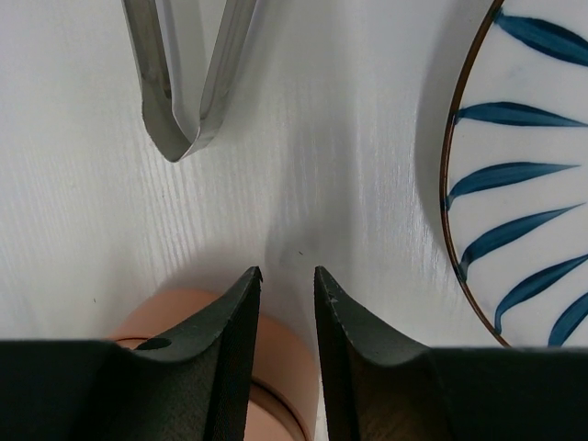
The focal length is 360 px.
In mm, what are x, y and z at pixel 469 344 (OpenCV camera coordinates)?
(78, 54, 159)

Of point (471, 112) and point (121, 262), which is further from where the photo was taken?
point (121, 262)

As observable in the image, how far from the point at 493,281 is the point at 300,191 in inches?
3.26

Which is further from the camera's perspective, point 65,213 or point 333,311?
point 65,213

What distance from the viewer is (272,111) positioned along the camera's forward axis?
14.0 cm

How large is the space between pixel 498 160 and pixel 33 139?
0.637 ft

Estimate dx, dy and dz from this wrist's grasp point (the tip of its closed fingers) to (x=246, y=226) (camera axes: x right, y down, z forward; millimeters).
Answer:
(-17, -19, 9)

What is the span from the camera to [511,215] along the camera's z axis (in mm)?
130

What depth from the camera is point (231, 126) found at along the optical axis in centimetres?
14.4

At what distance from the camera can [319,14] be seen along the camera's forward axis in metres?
0.125

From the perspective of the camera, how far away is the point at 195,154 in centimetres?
15.1

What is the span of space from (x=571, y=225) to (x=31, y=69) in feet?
0.728

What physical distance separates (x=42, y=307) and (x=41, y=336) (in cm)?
2.1

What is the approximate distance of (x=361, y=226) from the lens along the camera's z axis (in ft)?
0.489

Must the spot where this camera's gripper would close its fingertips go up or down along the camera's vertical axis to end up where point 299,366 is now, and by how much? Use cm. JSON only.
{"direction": "down", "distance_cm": 4.6}

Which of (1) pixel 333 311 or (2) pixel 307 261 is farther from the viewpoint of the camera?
(2) pixel 307 261

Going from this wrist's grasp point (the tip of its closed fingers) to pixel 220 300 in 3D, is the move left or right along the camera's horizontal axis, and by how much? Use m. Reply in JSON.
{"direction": "left", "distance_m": 0.018}

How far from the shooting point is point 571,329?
0.458ft

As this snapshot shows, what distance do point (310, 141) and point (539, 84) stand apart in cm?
7.9

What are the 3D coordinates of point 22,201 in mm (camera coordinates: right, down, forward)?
(-134, -11, 175)

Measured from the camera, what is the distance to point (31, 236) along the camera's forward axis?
182 millimetres

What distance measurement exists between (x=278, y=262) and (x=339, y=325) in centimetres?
7.7

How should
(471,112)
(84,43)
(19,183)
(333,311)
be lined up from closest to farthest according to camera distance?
(333,311) < (471,112) < (84,43) < (19,183)

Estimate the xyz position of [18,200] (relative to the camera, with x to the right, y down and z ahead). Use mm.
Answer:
(-136, -11, 175)

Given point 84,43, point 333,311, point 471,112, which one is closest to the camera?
point 333,311

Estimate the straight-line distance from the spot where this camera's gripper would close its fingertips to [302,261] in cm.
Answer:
1.3

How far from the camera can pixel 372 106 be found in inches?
5.22
